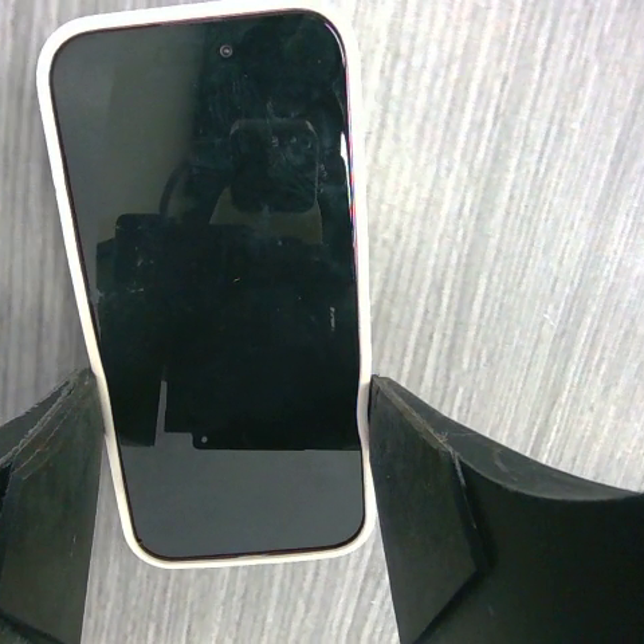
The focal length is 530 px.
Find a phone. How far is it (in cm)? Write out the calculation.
Location: (201, 121)
Edge pixels: (76, 294), (366, 273)
Size in pixels = sqrt((366 - 76)**2 + (294 - 273)**2) = 291 px
Physical size ~ 7.3 cm
Depth = focal length * physical size / size in pixels = 530 * 7.3 / 291 = 13.3 cm
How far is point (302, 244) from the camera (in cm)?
13.0
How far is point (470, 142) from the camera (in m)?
0.15
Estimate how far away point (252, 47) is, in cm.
11.7
